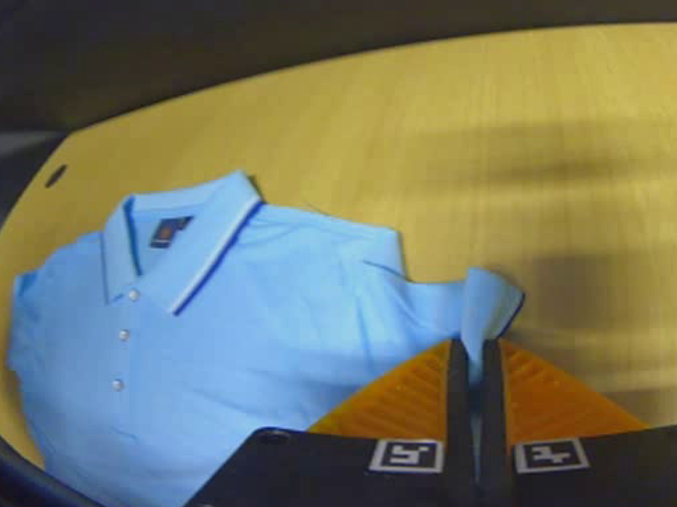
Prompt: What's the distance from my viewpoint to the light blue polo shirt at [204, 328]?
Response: About 258 mm.

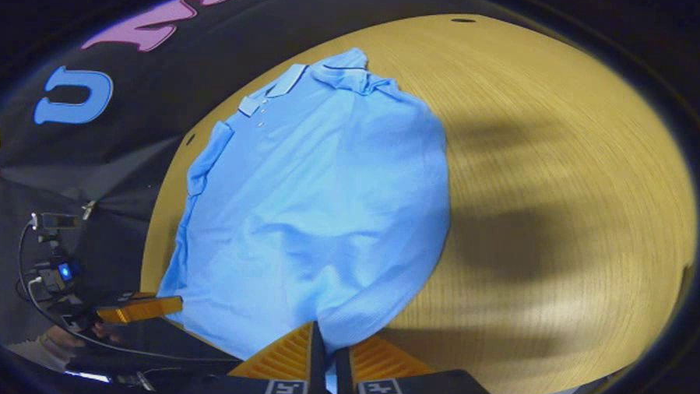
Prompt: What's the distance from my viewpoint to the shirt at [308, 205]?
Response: About 207 mm.

